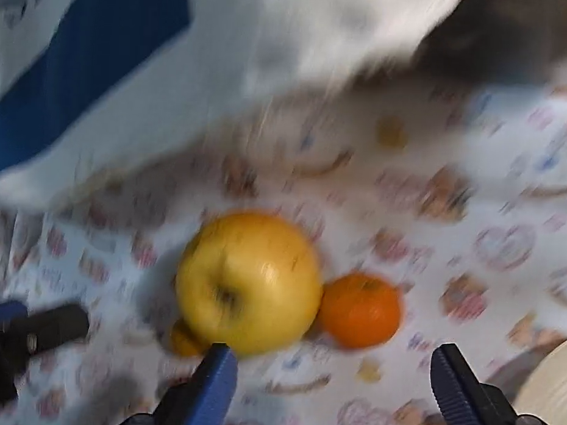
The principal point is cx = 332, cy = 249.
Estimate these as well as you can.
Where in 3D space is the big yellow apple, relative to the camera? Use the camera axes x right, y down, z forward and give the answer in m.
(-0.044, 0.015, 0.186)
